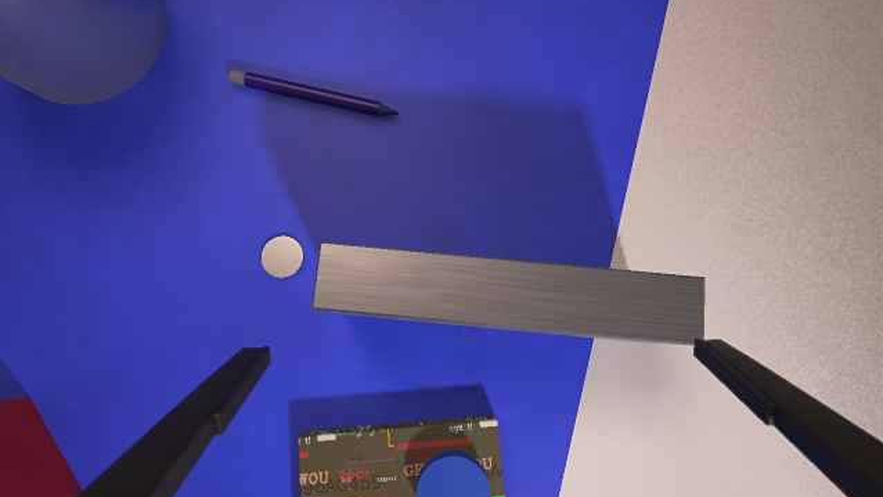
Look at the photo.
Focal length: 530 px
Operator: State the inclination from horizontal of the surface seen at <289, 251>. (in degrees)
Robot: 0
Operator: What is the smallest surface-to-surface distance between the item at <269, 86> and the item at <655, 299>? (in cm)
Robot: 7.9
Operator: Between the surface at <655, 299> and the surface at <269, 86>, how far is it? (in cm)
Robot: 21.4
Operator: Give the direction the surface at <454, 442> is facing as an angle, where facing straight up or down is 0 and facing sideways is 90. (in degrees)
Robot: 0
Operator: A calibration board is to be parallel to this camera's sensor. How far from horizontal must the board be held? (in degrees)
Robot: 9
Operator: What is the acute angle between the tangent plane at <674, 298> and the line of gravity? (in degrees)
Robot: 90
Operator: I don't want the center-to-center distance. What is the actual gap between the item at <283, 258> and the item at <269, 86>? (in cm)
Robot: 7.2
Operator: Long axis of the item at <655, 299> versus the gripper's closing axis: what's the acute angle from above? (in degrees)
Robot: 6
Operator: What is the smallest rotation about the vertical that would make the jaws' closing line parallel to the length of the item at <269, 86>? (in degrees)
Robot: 14
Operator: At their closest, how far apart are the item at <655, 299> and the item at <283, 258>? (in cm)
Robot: 2.5
